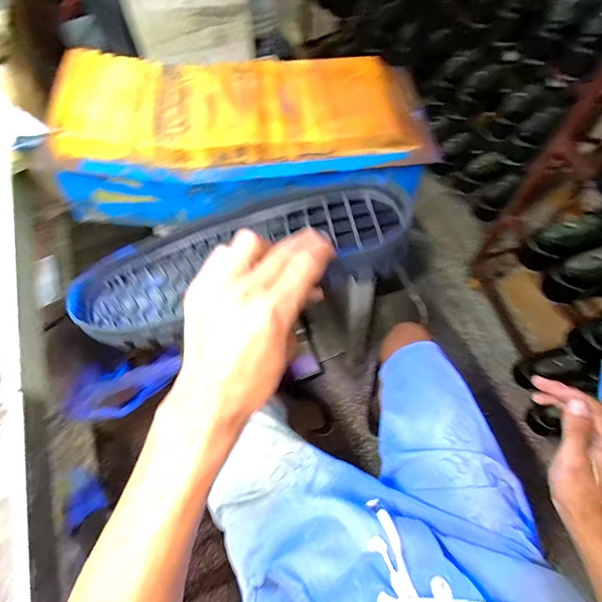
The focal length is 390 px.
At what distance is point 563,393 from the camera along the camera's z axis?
416 mm

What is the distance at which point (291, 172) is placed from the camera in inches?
16.45

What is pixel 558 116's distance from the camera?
0.969 meters

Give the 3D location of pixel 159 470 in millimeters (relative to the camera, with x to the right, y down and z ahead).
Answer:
(-95, 114, 262)

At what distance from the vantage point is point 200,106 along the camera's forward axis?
1.358 ft

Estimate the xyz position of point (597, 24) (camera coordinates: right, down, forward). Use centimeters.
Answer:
(58.9, -54.9, 77.3)

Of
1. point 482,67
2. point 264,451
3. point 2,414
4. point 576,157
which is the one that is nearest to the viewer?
point 2,414

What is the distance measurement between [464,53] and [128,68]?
945 millimetres

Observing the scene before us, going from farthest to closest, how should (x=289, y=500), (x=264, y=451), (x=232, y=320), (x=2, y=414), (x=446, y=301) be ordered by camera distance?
(x=446, y=301) → (x=264, y=451) → (x=289, y=500) → (x=2, y=414) → (x=232, y=320)

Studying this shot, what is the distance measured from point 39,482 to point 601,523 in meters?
0.540

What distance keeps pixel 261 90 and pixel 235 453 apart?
18.34 inches

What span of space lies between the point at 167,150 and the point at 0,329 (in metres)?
0.267

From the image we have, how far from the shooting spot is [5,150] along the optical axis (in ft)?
1.760

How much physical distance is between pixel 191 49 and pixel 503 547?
0.798 m

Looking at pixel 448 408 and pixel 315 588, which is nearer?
pixel 315 588

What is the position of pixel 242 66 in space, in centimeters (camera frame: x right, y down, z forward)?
(-6.7, -27.0, 44.9)

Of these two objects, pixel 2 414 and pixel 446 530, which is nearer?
pixel 2 414

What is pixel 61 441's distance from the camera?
3.246 ft

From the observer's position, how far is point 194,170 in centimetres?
41.1

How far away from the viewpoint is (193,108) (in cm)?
41.1

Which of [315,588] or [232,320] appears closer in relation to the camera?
[232,320]

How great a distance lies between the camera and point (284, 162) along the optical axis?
41.9 cm

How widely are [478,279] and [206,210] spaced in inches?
37.33
